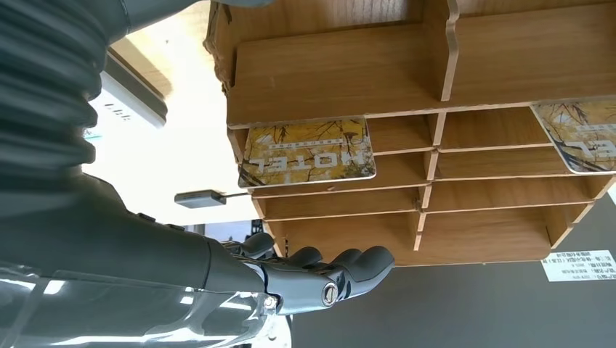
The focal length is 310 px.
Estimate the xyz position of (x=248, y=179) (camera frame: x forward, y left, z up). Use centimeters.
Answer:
(12.3, 2.3, -0.1)

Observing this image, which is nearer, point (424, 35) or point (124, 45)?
point (424, 35)

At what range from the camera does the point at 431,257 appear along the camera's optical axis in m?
0.230

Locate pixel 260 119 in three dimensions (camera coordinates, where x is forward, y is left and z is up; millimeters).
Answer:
(144, 21, 27)

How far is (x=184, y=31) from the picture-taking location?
197mm

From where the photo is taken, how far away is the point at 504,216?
0.767 feet

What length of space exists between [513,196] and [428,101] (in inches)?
3.96

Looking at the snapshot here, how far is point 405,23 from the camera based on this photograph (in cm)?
16.2

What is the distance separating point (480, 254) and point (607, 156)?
0.421ft

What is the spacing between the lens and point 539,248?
22.3cm

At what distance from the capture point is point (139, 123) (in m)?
0.239

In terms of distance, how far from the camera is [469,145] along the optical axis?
0.154 meters

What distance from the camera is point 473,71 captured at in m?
0.141

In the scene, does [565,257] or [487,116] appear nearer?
[487,116]

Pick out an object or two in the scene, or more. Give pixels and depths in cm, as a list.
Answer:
- rack (341, 72): 15.0 cm

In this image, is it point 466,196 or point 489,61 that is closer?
point 489,61

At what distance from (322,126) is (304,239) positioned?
125 mm

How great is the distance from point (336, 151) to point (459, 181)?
109mm
